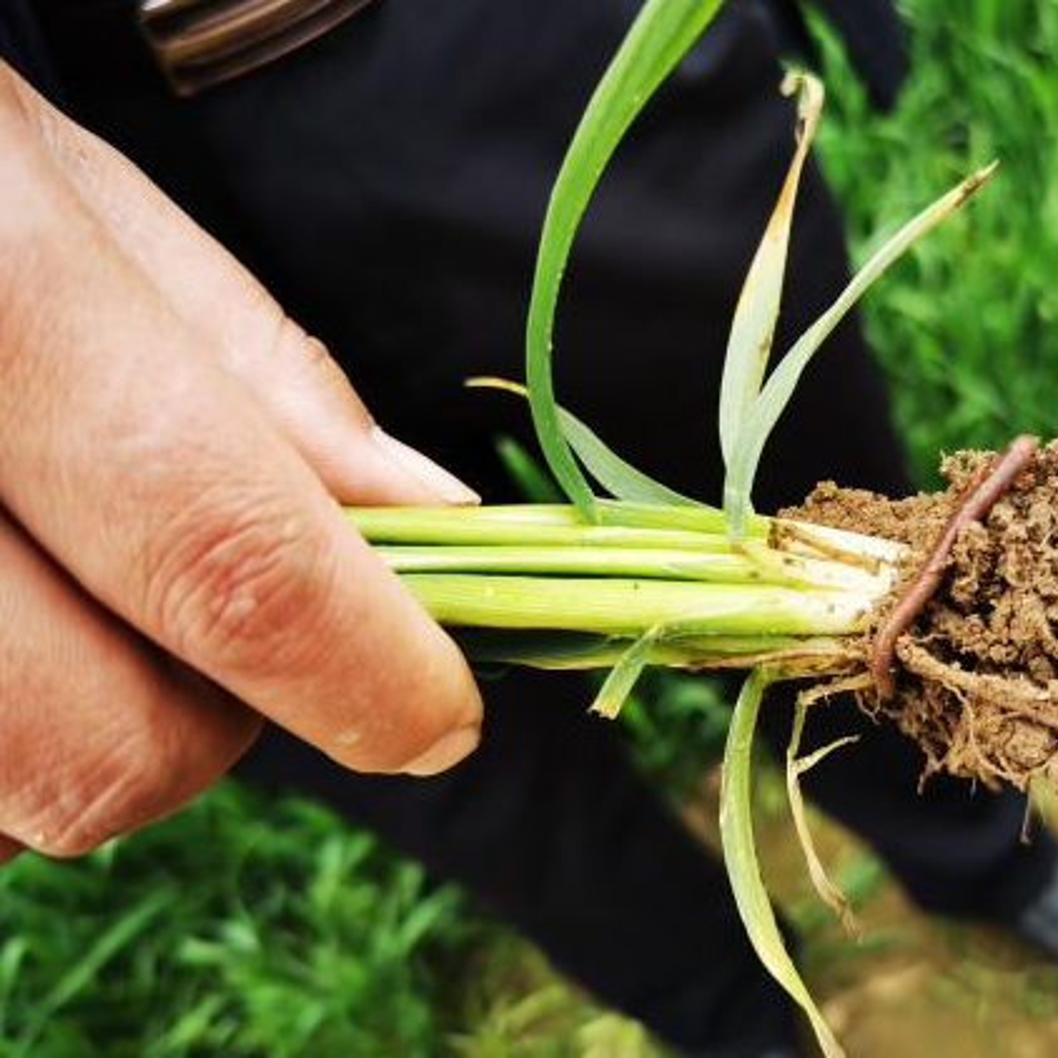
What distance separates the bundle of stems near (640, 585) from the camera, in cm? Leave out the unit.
29.9

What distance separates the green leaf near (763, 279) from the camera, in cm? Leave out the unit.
30.1

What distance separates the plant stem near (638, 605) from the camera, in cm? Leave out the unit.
29.7

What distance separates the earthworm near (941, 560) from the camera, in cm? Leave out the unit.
29.2

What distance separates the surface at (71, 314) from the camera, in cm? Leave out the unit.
25.3

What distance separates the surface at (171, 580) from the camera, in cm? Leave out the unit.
26.3

